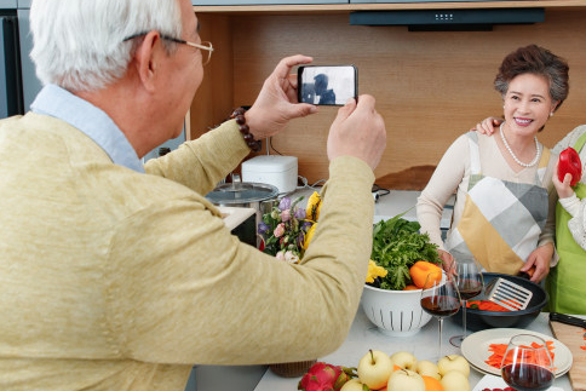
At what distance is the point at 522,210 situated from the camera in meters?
1.99

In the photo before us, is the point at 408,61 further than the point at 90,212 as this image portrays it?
Yes

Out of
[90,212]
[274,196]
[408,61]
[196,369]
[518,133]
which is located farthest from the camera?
[408,61]

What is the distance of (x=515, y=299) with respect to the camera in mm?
1595

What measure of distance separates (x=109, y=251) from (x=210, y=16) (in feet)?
8.77

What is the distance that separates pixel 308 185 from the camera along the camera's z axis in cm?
343

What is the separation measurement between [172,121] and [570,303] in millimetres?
1411

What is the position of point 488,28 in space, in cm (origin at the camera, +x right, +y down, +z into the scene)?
(87, -75, 305)

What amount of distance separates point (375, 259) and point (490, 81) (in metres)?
1.91

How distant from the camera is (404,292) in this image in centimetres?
143

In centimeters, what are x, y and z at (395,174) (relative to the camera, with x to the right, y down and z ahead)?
(50, -10, 334)

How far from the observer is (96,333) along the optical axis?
2.46 ft

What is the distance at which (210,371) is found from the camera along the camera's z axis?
1.13 m

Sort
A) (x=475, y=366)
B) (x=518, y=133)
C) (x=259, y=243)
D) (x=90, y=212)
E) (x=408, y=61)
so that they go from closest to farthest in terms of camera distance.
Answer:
(x=90, y=212), (x=475, y=366), (x=259, y=243), (x=518, y=133), (x=408, y=61)

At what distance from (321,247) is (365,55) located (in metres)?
2.54

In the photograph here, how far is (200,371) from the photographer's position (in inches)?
43.0

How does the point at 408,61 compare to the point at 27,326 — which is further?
the point at 408,61

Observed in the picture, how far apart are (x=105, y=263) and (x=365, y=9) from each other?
2381 mm

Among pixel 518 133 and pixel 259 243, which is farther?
pixel 518 133

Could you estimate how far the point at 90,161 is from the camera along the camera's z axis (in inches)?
29.8

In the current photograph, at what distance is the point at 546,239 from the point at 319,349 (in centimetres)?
138

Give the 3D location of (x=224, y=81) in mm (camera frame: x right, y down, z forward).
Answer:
(-326, -551, 3457)

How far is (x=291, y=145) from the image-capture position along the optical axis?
350cm
